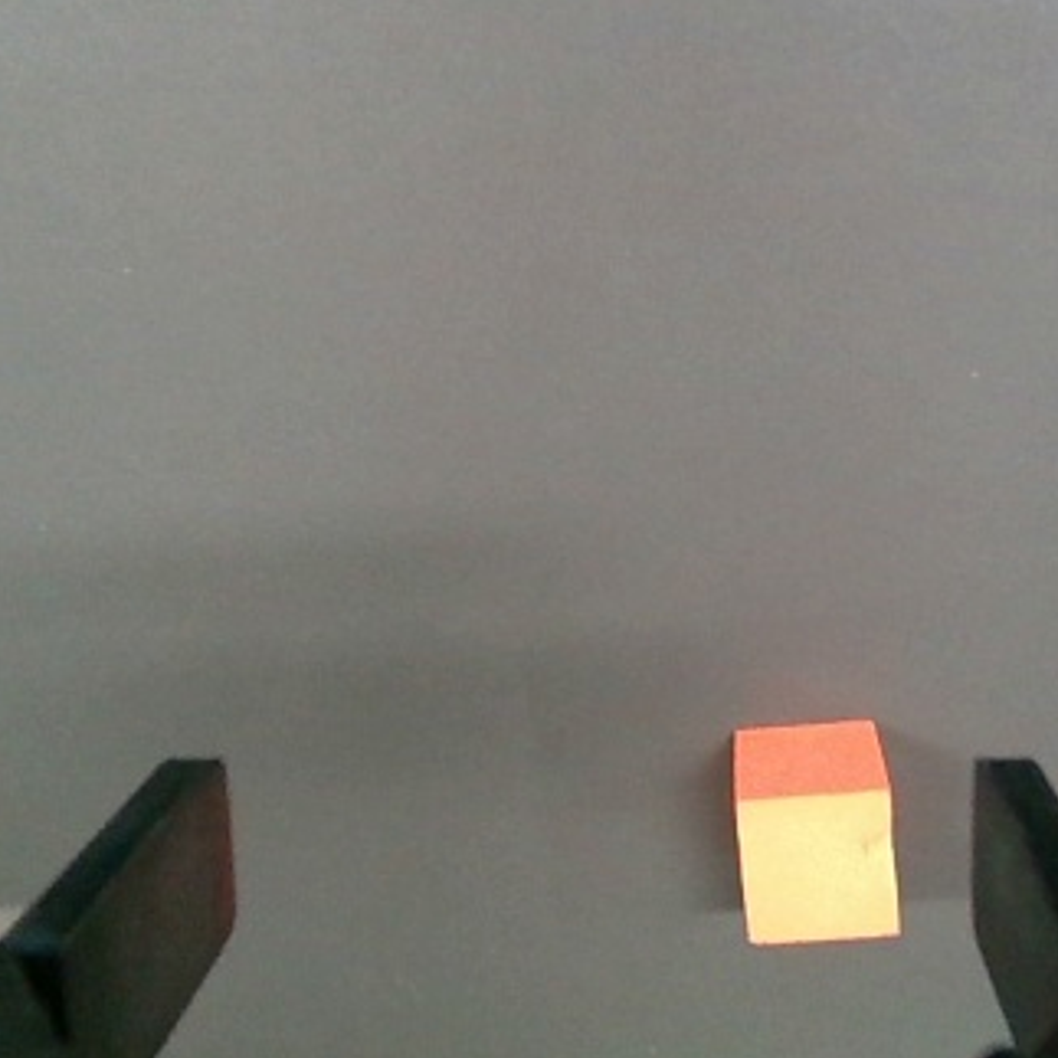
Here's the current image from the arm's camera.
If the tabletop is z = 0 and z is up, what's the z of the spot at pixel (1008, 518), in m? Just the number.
0.000
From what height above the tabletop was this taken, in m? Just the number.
0.517
